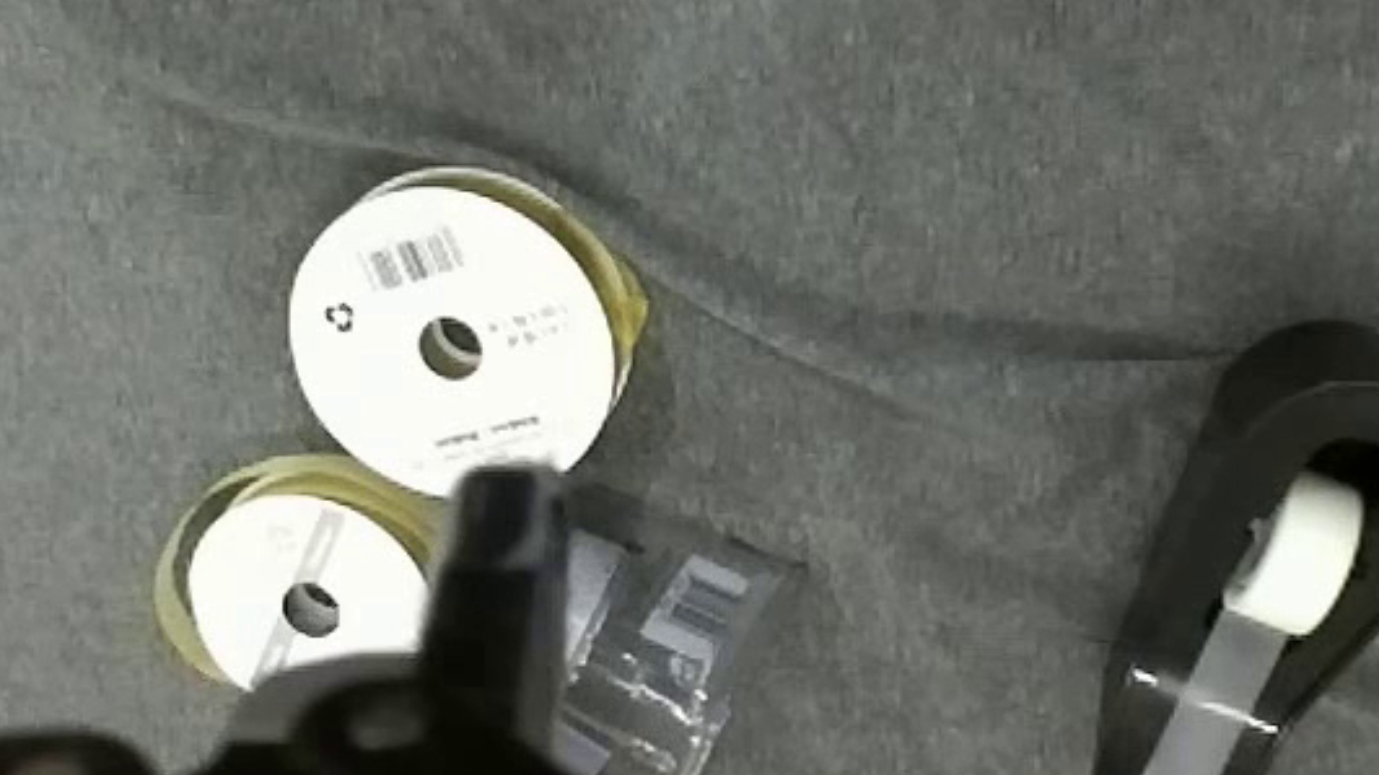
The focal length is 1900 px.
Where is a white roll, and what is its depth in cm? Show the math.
Location: (1292, 576)
Endpoints: (1265, 624), (1342, 485)
Span in pixels = sqrt((1342 - 1265)^2 + (624 - 485)^2) = 159 px
Real span ≈ 4.3 cm
Depth = focal length * real span / span in pixels = 1900 * 4.3 / 159 = 51.4 cm
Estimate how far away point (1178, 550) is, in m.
0.53
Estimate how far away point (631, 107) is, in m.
0.55
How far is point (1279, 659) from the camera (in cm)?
52.6
